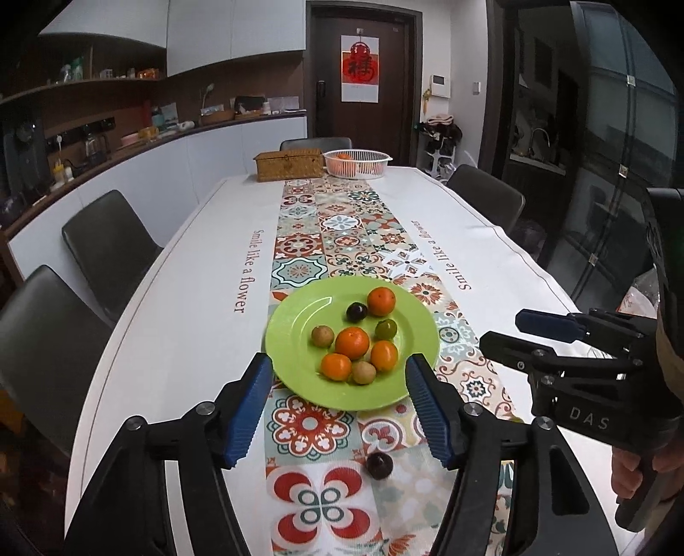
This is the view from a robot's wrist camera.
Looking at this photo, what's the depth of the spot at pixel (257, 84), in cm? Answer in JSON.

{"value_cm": 150.2}

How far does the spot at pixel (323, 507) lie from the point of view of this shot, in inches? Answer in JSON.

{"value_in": 7.1}

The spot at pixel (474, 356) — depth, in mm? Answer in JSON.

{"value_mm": 312}

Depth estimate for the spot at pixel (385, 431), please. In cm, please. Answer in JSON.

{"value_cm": 24.3}

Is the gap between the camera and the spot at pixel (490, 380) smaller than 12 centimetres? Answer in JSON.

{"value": false}

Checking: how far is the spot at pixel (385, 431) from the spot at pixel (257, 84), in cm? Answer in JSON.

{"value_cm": 224.9}

